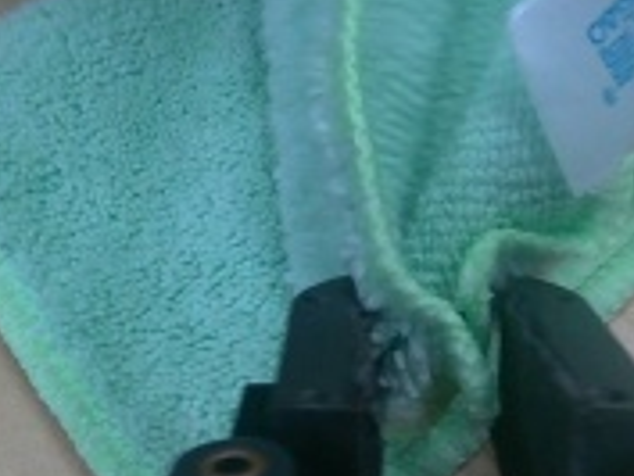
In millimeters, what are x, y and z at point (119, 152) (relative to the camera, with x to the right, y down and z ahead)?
(-35, -15, 143)

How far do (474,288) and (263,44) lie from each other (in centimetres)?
7.5

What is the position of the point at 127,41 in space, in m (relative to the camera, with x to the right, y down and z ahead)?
(-0.037, -0.039, 0.160)

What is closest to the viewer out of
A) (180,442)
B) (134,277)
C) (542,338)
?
(542,338)

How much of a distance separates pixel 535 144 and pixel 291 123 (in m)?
0.047

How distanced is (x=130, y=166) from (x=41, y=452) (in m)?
0.051

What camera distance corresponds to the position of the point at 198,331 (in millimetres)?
115

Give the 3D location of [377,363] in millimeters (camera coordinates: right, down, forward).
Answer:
(7, 15, 93)

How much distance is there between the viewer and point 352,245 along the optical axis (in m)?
0.108

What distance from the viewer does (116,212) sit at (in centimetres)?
13.5

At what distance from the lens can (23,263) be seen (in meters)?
0.136

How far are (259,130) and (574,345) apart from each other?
0.252ft

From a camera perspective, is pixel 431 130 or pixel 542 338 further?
pixel 431 130

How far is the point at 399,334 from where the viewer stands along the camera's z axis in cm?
9.4

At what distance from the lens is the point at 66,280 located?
5.14 inches

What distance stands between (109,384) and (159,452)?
0.62 inches

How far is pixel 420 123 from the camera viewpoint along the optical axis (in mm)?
121

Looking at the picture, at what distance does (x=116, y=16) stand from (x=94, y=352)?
0.078 meters

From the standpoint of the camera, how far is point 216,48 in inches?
6.12

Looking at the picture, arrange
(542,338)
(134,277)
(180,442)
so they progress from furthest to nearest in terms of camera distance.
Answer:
(134,277) → (180,442) → (542,338)

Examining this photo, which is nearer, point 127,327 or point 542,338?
point 542,338

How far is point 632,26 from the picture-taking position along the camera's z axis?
0.261 feet
